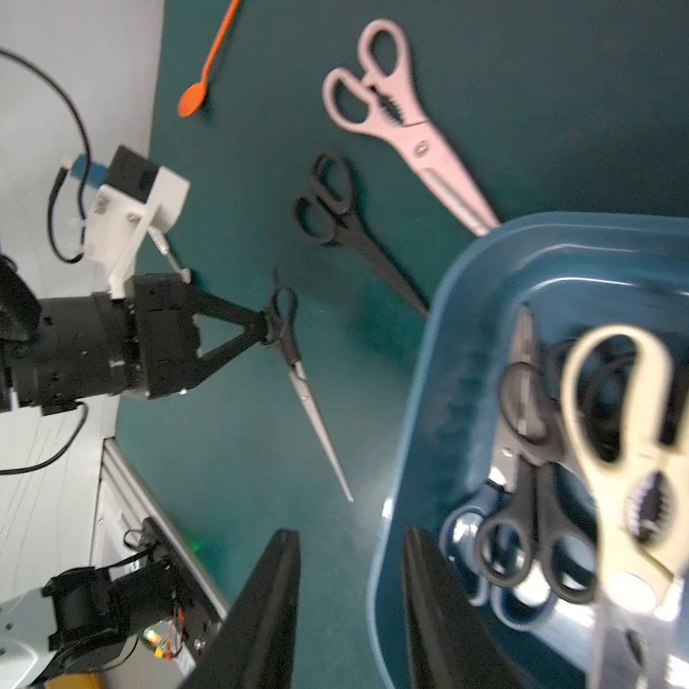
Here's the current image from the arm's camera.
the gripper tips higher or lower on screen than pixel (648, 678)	higher
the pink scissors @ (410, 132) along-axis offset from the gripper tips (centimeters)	24.2
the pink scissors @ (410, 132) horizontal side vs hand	right
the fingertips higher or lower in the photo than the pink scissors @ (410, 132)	lower
